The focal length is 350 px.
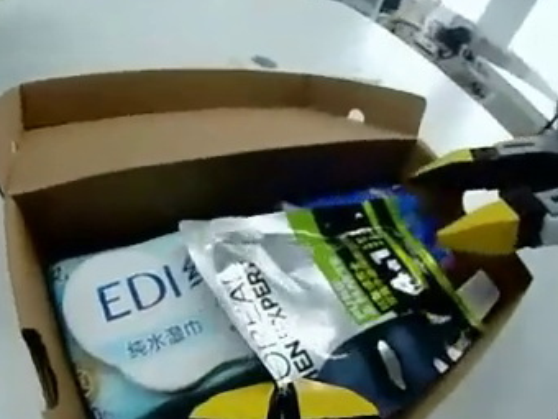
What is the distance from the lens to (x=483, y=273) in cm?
23.1

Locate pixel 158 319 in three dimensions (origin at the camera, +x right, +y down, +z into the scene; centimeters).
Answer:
(-5.1, 4.6, 13.6)

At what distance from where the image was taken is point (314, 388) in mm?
97

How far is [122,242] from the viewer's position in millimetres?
173

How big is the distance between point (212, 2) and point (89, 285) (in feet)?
2.241

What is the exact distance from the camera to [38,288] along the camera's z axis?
11.8 centimetres

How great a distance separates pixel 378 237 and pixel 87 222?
0.162 m

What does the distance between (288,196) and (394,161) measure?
107 millimetres

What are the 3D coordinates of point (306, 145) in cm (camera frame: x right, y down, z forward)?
(1.6, -3.9, 20.9)

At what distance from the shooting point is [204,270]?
14.4cm

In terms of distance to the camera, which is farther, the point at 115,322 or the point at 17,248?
the point at 115,322

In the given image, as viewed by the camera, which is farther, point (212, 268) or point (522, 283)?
point (522, 283)

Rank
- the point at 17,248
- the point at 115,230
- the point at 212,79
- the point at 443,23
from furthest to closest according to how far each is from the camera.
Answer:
the point at 443,23 > the point at 212,79 > the point at 115,230 > the point at 17,248

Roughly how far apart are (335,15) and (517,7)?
180.73 inches

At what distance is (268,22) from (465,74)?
4152 millimetres

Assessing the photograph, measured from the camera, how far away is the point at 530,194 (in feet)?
0.516

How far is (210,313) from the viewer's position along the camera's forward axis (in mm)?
145

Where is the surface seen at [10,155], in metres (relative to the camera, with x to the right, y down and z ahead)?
(-0.151, -0.033, 0.152)

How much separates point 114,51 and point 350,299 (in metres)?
0.418

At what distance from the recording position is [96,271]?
14.2cm

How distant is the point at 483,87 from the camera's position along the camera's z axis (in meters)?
3.573

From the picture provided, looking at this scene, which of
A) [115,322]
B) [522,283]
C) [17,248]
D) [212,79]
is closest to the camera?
[17,248]

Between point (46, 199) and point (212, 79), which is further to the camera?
point (212, 79)
